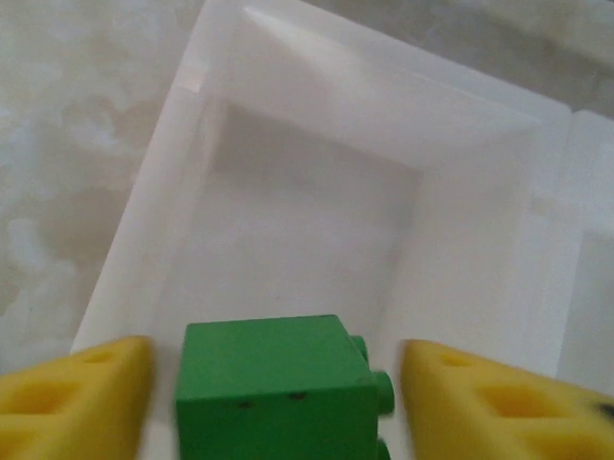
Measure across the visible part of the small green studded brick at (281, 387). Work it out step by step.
Actual size ≈ 4.0 cm
Edge pixels: (176, 387), (390, 387)
Size in pixels = 390 − 176 = 214 px
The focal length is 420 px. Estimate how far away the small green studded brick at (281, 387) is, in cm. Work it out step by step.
Depth = focal length × actual size / size in pixels = 420 × 4.0 / 214 = 7.9 cm
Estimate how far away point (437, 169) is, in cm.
19.9
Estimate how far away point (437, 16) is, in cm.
22.1
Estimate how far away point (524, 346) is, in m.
0.12
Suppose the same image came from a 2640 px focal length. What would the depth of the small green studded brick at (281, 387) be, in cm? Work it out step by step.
Depth = focal length × actual size / size in pixels = 2640 × 4.0 / 214 = 49.3 cm
